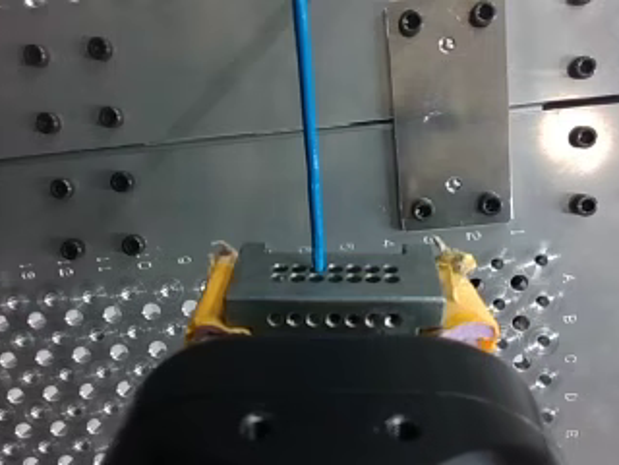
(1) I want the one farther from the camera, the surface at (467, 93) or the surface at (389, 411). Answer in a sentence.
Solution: When the surface at (467, 93) and the surface at (389, 411) are compared by camera distance, the farther is the surface at (467, 93).
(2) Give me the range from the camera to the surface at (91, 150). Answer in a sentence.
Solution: The z-distance from the camera to the surface at (91, 150) is 287 mm.
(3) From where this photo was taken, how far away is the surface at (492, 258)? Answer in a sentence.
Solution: The camera is separated from the surface at (492, 258) by 275 mm.
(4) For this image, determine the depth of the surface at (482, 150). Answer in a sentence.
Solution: The depth of the surface at (482, 150) is 262 mm.
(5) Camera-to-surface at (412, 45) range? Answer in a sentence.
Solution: The estimated depth of the surface at (412, 45) from the camera is 261 mm.
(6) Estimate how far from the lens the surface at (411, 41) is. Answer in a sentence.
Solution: Relative to the camera, the surface at (411, 41) sits at a depth of 261 mm.
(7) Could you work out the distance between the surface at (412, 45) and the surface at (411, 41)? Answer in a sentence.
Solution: Taking depth into account, the surface at (412, 45) and the surface at (411, 41) are 2 mm apart.
